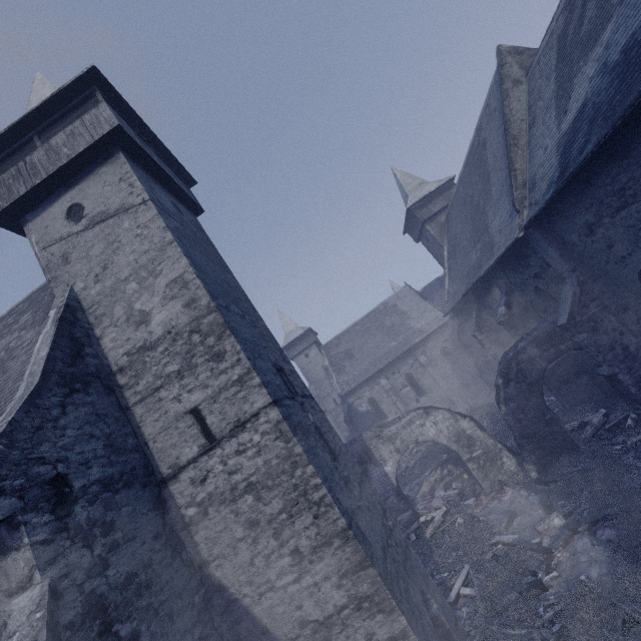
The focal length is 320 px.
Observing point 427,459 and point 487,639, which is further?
point 427,459

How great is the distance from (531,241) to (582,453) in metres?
7.28

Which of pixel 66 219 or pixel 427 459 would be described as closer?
pixel 66 219

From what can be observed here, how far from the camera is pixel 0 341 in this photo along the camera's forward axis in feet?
25.6

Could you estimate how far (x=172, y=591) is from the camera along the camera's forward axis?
479 cm

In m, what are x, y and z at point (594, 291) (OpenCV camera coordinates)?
(8.83, -0.92, 10.33)

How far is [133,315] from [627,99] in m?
11.0

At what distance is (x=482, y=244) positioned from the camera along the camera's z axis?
15.6m

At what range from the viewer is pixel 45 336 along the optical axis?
6.05 m

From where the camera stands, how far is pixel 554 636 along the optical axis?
19.6 feet

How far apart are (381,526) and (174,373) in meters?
5.40

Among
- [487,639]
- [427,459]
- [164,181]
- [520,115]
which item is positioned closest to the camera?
[487,639]

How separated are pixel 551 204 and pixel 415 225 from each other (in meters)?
16.7

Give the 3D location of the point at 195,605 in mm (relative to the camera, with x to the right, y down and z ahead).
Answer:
(-1927, 4404, 4953)

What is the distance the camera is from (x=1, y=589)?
143 inches

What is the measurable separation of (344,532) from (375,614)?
1.21 metres

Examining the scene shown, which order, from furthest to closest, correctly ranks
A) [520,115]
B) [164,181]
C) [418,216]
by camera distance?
[418,216]
[520,115]
[164,181]

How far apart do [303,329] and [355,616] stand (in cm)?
3226

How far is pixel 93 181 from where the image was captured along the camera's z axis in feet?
25.1

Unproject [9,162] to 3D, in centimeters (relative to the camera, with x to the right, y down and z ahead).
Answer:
(-747, -379, 770)

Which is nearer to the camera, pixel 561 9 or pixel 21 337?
pixel 21 337

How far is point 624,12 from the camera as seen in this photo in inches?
270

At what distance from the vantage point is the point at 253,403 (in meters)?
5.93
